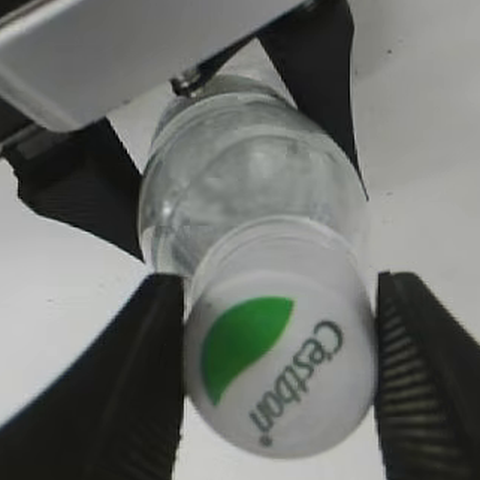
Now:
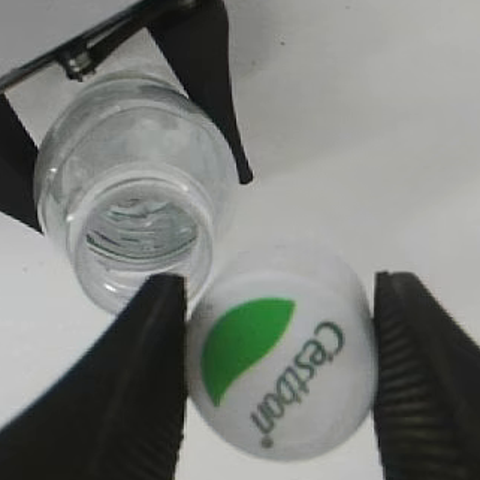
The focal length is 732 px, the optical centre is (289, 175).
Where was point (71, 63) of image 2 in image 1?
[179, 79]
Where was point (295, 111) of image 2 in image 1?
[414, 121]
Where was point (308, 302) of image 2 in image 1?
moved
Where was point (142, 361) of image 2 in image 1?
on the gripper
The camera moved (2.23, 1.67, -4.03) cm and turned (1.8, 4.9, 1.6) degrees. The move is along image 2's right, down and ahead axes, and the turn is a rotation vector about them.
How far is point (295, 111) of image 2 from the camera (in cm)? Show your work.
Same point in image 1: (414, 121)
Lens distortion: small
Without the rotation = (414, 121) rotated by (-1.8, -4.9, -1.6) degrees = (349, 142)
Shift in x = 349 - 295 = 54 px
Pixels from centre = 349 - 289 = 60 px
Depth = (focal length × move right - pixels from centre × move ahead) / shift = (732 × 2.23 - 60 × (-4.03)) / 54 = (1632.36 - (-241.8)) / 54 = 1874.16 / 54 = 34.7 cm
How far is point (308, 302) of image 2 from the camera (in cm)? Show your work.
Same point in image 1: it moved, so can't triangulate
Depth ≈ 11.4 cm
